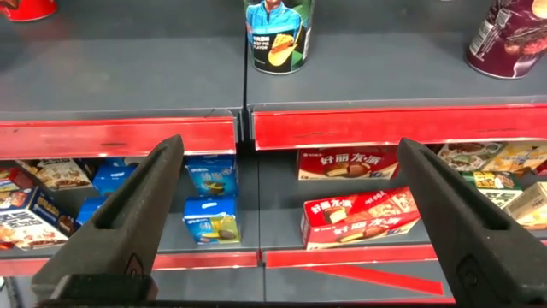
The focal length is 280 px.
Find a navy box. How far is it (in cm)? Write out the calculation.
Location: (211, 168)
Opposite edges: (190, 175), (236, 175)
Size in pixels = 236 − 190 = 46 px
True size ≈ 10.1 cm
Depth = focal length × true size ÷ size in pixels = 280 × 10.1 ÷ 46 = 61.5 cm
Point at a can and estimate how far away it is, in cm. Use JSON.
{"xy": [278, 17], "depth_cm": 27.4}
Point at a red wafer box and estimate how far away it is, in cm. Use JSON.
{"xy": [354, 218], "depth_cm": 54.2}
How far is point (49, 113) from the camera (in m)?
0.284
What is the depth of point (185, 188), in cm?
70.3
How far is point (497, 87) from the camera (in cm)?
30.7
